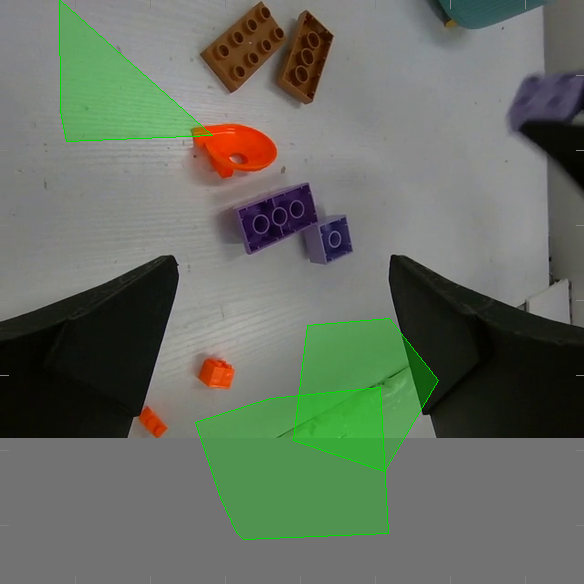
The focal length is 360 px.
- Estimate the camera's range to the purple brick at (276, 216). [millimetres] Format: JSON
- {"estimate_mm": 256}
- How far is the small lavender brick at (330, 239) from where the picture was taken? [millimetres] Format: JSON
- {"estimate_mm": 288}
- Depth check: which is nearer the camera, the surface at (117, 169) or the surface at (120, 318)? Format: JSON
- {"estimate": "surface at (120, 318)"}
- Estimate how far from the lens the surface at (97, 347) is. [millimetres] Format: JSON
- {"estimate_mm": 91}
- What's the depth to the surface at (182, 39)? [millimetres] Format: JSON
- {"estimate_mm": 227}
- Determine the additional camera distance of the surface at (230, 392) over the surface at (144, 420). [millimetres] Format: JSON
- {"estimate_mm": 39}
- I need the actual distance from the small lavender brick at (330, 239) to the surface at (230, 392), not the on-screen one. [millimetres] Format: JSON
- {"estimate_mm": 135}
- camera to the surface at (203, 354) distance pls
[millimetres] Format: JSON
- {"estimate_mm": 239}
